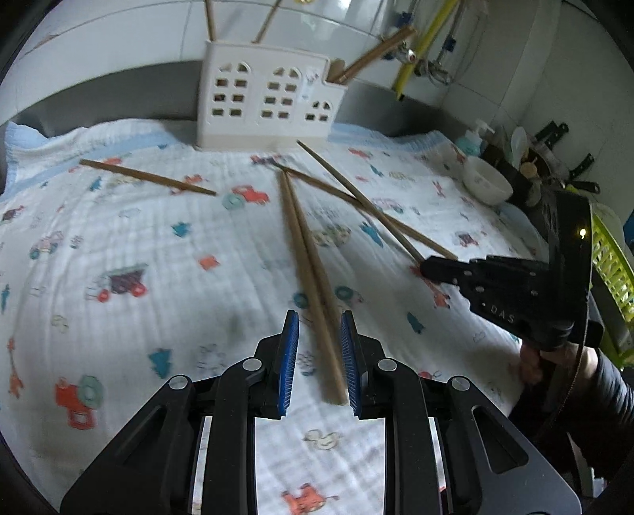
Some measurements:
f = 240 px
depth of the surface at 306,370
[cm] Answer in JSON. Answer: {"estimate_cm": 13}
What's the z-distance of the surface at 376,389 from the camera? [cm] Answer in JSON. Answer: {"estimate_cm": 7}
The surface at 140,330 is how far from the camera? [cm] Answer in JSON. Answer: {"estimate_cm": 12}
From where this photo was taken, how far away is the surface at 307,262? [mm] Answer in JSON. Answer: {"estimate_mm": 184}
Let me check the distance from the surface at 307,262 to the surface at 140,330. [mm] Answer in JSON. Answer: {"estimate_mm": 129}
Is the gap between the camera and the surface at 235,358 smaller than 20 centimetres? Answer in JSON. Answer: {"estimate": true}
